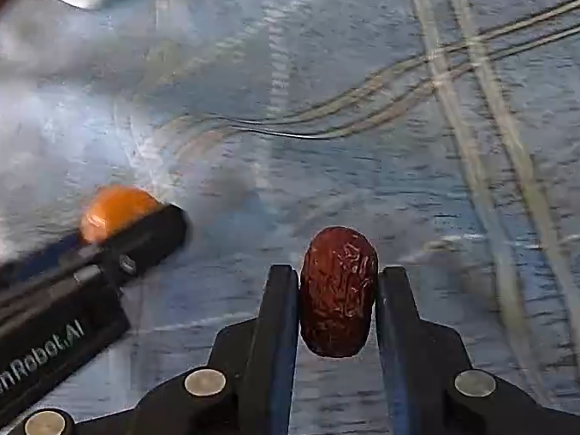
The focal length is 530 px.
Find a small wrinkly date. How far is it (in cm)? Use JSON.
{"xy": [339, 304], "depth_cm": 11.1}
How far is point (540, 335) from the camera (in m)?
0.103
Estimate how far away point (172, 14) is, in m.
0.310
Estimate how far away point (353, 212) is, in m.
0.151
